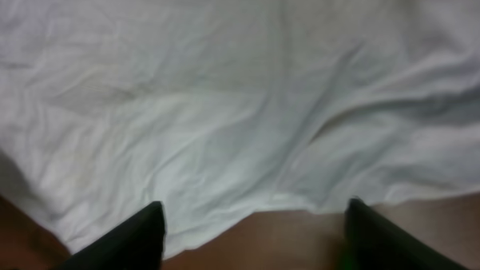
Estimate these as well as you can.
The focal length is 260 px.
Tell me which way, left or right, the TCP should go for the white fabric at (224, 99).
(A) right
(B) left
B
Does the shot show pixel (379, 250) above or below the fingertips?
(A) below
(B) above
A
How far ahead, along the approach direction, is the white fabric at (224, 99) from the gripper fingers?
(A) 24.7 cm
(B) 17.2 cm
B
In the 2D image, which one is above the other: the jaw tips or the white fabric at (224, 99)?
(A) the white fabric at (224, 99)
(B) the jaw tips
A
